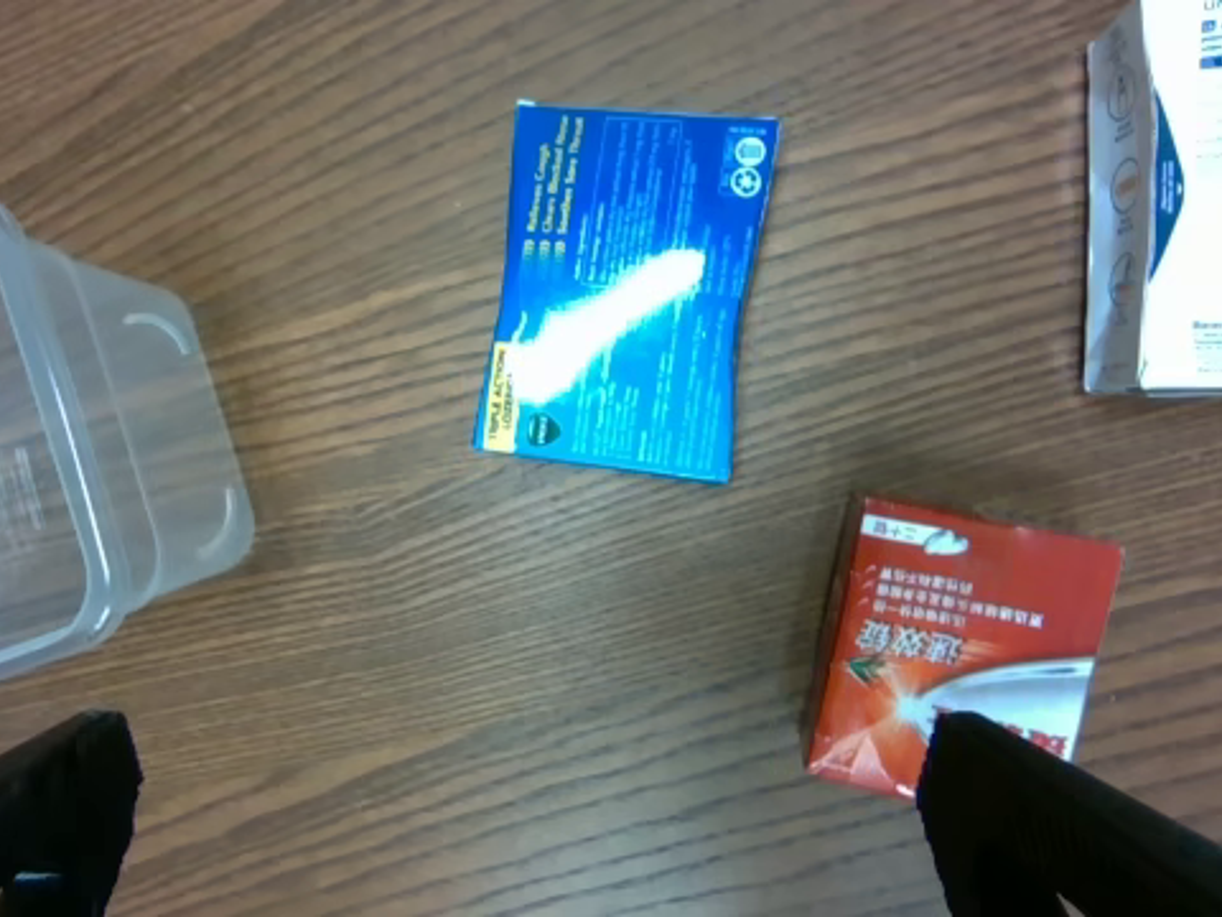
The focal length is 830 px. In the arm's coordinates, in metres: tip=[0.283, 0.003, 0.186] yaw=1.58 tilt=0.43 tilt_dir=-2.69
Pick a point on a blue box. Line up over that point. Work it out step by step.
Blue box: pixel (640, 187)
Where the gripper would land: (627, 530)
Gap right in the picture ≈ 0.005 m
Gap up in the picture ≈ 0.110 m
Picture right, in the arm's axes = (cos(yaw), sin(yaw)) = (cos(1.58), sin(1.58)) = (-0.009, 1.000)
Picture up, in the arm's axes = (-sin(yaw), cos(yaw)) = (-1.000, -0.009)
Move = gap right · picture right + gap up · picture up = 0.005 · (-0.009, 1.000) + 0.110 · (-1.000, -0.009) = (-0.110, 0.004) m
Target = tip + move = (0.283, 0.003) + (-0.110, 0.004) = (0.173, 0.007) m
Distance to move = √((-0.110)² + 0.004²) = 0.110 m
Lined up already (within 0.02 m)? 0.110 ≥ 0.02, so no
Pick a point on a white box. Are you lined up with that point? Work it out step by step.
White box: pixel (1213, 276)
Where the gripper would land: (627, 530)
Gap right in the picture ≈ 0.156 m
Gap up in the picture ≈ 0.078 m
Picture right, in the arm's axes = (cos(yaw), sin(yaw)) = (cos(1.58), sin(1.58)) = (-0.009, 1.000)
Picture up, in the arm's axes = (-sin(yaw), cos(yaw)) = (-1.000, -0.009)
Move = gap right · picture right + gap up · picture up = 0.156 · (-0.009, 1.000) + 0.078 · (-1.000, -0.009) = (-0.079, 0.155) m
Target = tip + move = (0.283, 0.003) + (-0.079, 0.155) = (0.204, 0.158) m
Distance to move = √((-0.079)² + 0.155²) = 0.174 m
Lined up (within 0.02 m)? 0.174 ≥ 0.02, so no
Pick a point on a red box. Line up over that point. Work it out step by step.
Red box: pixel (968, 597)
Where the gripper would land: (627, 530)
Gap right in the picture ≈ 0.100 m
Gap up in the picture ≈ -0.012 m
Picture right, in the arm's axes = (cos(yaw), sin(yaw)) = (cos(1.58), sin(1.58)) = (-0.009, 1.000)
Picture up, in the arm's axes = (-sin(yaw), cos(yaw)) = (-1.000, -0.009)
Move = gap right · picture right + gap up · picture up = 0.100 · (-0.009, 1.000) + (-0.012) · (-1.000, -0.009) = (0.011, 0.100) m
Target = tip + move = (0.283, 0.003) + (0.011, 0.100) = (0.294, 0.103) m
Distance to move = √(0.011² + 0.100²) = 0.101 m
Lined up already (within 0.02 m)? 0.101 ≥ 0.02, so no
